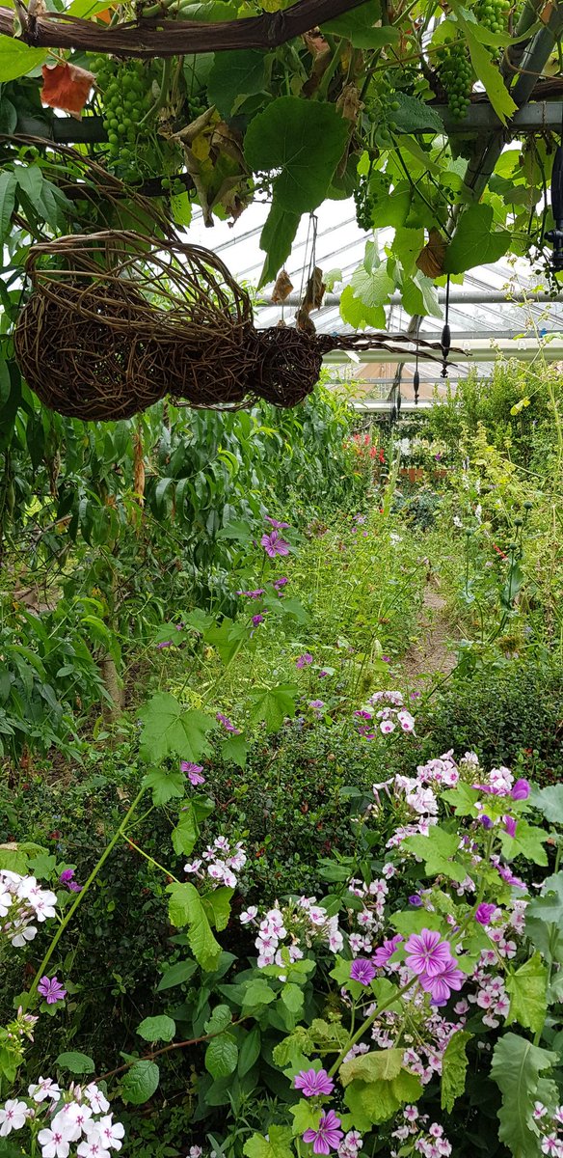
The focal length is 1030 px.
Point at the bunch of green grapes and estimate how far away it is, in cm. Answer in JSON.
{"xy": [125, 106], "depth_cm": 129.0}
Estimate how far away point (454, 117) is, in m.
1.45
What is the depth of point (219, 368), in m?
1.34
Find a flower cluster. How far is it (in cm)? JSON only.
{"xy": [292, 931], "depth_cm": 148.3}
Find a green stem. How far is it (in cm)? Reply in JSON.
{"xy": [81, 896], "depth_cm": 149.1}
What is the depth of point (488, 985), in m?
1.46
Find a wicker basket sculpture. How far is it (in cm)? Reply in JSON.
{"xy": [156, 330], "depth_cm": 128.0}
